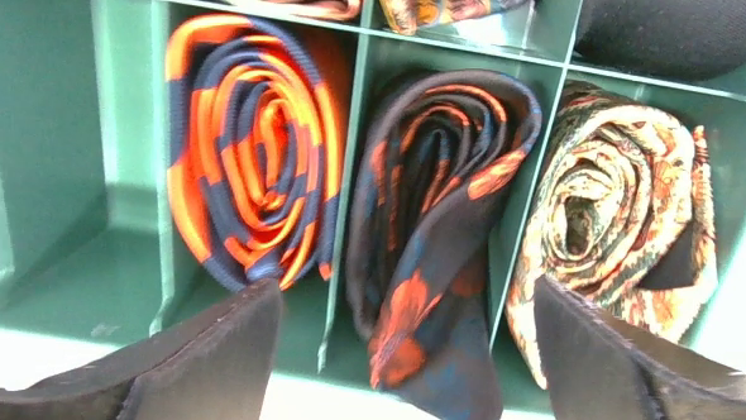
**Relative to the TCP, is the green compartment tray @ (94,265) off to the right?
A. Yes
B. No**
B.

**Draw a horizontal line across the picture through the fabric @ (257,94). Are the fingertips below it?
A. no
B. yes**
B.

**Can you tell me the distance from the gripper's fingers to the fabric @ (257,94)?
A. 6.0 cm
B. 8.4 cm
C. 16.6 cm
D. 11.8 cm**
B.

